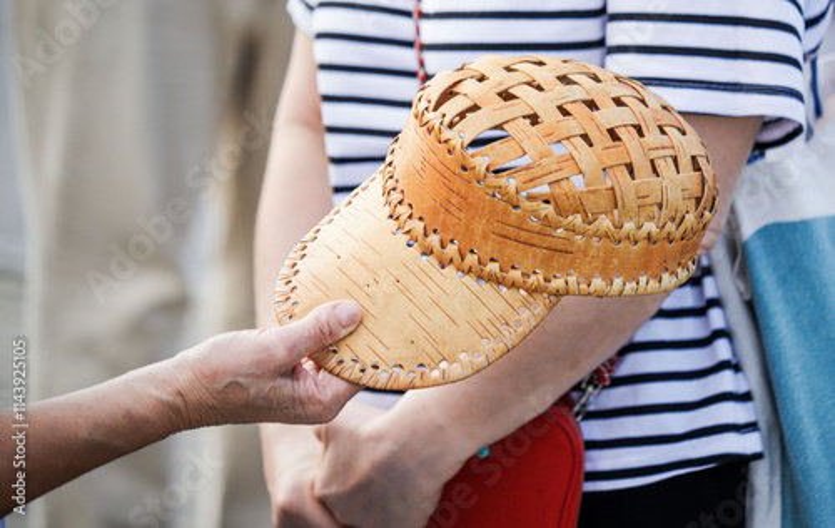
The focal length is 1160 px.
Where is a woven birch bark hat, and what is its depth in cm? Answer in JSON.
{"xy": [503, 218], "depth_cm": 67.7}
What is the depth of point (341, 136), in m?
0.897
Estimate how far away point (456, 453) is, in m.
0.783
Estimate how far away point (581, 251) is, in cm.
67.5
